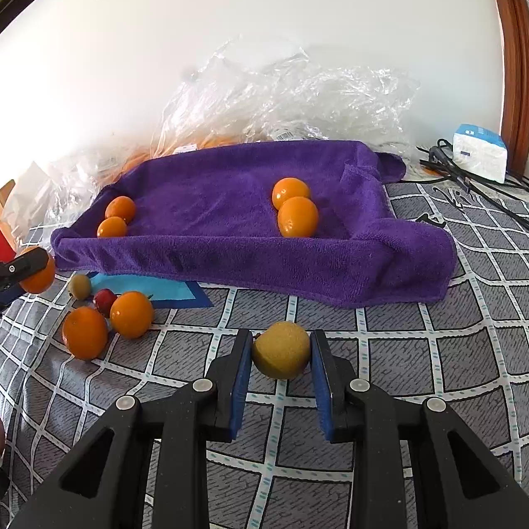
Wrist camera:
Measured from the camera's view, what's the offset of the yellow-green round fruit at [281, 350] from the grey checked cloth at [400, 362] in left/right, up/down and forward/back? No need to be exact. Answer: left: 65 millimetres; up: 16 millimetres; back: 17 millimetres
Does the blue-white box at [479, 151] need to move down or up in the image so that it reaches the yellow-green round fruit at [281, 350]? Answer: down
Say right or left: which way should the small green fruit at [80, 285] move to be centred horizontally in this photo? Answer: right
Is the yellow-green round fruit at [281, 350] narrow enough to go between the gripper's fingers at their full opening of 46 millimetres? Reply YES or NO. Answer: YES
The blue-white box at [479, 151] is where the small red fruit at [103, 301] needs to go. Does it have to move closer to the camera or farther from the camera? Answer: farther
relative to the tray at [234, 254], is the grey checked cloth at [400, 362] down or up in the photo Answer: down
